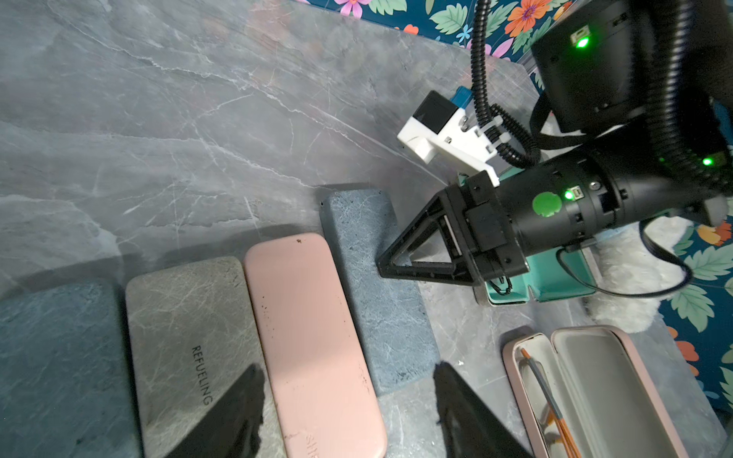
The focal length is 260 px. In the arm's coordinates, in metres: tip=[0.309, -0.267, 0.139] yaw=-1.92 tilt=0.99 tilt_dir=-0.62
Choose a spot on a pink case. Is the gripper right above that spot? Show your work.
Pink case: at (332, 423)
Going straight down, the gripper lands at: (304, 370)
Error right in the image ≈ 0.021 m
Error up in the image ≈ -0.029 m
Image right, in the arm's axes = (cos(yaw), sin(yaw)) = (cos(-1.92), sin(-1.92)) = (-0.342, -0.940)
Image up, in the arm's axes = (-sin(yaw), cos(yaw)) = (0.940, -0.342)
Move = error right × image right + error up × image up = 0.021 × (-0.342, -0.940) + (-0.029) × (0.940, -0.342) = (-0.034, -0.010) m
Goal = tip + move = (0.309, -0.267) + (-0.034, -0.010) = (0.275, -0.277) m
Length of the move = √((-0.034)² + (-0.010)²) = 0.035 m
Lined up (within 0.02 m)? 0.035 ≥ 0.02, so no
